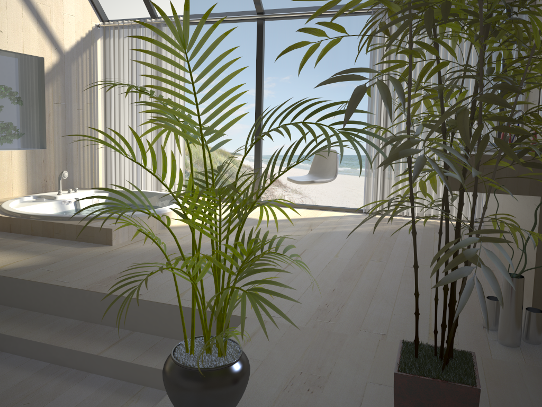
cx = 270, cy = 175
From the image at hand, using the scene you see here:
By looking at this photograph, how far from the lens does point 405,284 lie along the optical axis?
8.79 feet

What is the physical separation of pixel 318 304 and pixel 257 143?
313cm

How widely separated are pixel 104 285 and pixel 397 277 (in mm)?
1678

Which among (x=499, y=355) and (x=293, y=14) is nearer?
(x=499, y=355)

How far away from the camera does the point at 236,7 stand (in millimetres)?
14811

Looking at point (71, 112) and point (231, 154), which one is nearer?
point (71, 112)

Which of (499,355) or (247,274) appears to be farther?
(499,355)

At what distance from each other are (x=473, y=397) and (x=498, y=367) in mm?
757

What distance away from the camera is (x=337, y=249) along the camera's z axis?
3413mm

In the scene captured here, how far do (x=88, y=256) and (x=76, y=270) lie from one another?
30 centimetres

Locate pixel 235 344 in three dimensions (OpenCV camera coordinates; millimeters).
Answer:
(-108, 517, 1432)

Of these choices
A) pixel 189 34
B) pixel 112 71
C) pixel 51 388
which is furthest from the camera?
pixel 189 34

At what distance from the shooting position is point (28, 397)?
195cm

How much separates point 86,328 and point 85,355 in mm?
266

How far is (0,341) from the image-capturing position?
7.63 ft

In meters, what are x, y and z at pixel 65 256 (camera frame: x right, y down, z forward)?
(-1.35, 0.53, 3.09)

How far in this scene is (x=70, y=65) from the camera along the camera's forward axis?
532 centimetres

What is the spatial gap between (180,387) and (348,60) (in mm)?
14533

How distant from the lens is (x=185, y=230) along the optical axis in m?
3.94

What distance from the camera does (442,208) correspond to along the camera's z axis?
1.23 meters

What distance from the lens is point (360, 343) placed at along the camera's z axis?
1926mm

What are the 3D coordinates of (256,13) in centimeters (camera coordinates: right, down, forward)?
(-15, -177, 513)

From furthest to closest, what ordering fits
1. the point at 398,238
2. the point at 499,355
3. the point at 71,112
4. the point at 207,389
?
1. the point at 71,112
2. the point at 398,238
3. the point at 499,355
4. the point at 207,389
